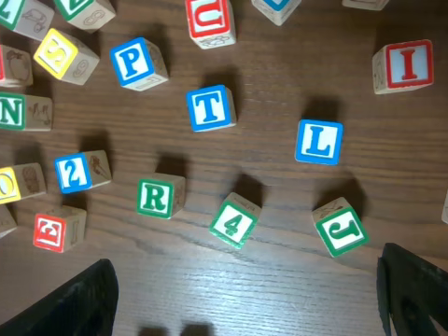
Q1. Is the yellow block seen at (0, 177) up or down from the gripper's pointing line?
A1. down

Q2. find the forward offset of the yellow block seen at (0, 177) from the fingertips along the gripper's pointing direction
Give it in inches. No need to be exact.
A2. approx. 6 in

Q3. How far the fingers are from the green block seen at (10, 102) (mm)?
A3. approx. 260 mm

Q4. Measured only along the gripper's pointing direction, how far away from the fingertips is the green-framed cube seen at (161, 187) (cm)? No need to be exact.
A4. approx. 14 cm

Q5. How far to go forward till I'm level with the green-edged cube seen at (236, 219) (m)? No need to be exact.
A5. approx. 0.12 m

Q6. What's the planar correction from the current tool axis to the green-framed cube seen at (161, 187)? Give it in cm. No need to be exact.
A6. left 6 cm, down 4 cm

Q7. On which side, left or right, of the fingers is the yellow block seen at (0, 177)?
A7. left

